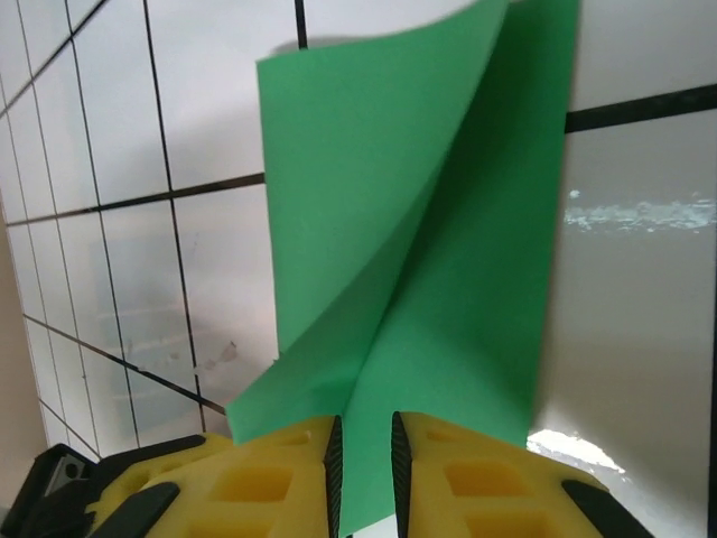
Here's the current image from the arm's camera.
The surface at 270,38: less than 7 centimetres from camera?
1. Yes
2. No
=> 2
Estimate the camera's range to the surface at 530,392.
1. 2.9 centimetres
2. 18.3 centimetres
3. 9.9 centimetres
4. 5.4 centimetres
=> 3
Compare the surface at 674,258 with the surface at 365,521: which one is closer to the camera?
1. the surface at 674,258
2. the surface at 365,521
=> 1
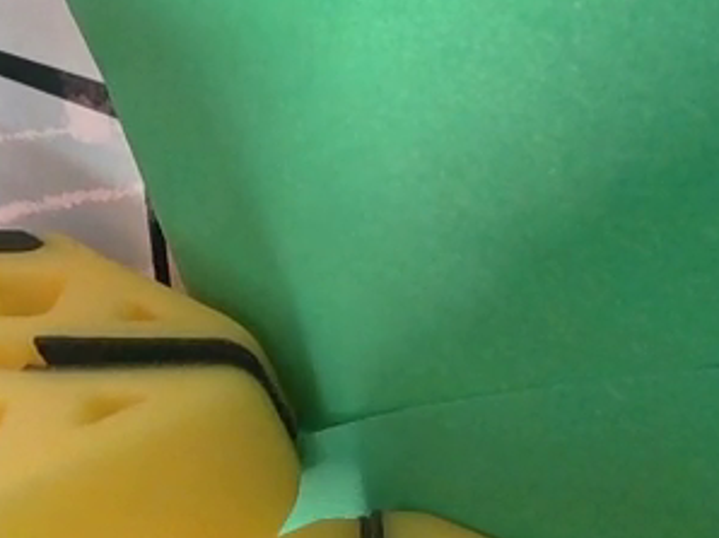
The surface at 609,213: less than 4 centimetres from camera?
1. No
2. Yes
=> 1
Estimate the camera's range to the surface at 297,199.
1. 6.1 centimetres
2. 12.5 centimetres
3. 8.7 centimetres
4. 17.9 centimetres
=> 3
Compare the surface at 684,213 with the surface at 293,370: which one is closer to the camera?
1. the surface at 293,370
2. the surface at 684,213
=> 2
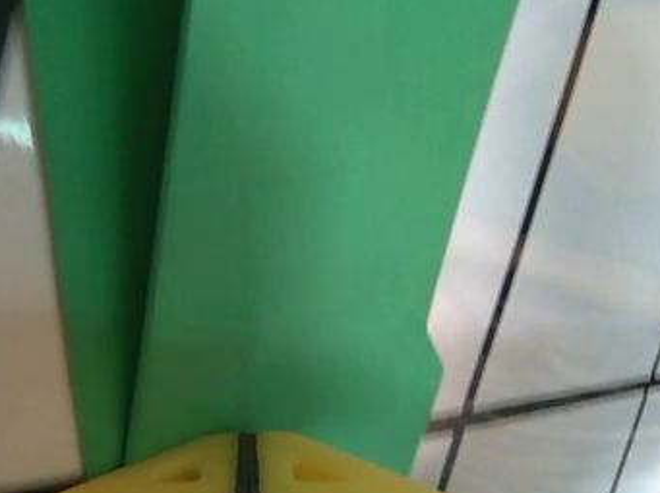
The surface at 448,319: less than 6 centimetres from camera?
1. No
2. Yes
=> 1
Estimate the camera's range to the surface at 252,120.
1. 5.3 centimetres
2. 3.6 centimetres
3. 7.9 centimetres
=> 3
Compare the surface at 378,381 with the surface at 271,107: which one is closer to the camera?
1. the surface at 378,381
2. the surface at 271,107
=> 2
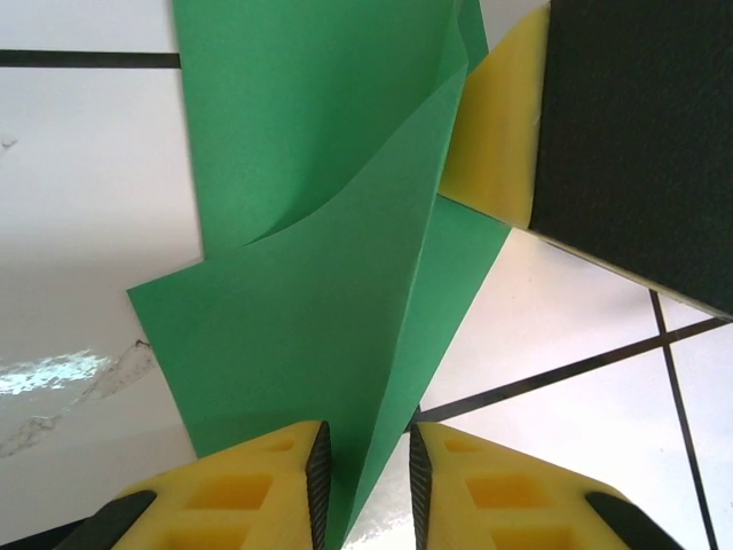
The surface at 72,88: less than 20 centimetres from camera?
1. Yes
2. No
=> 1
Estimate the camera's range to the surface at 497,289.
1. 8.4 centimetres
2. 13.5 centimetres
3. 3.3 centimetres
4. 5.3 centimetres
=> 2
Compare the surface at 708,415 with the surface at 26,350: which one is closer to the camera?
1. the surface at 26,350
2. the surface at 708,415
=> 1
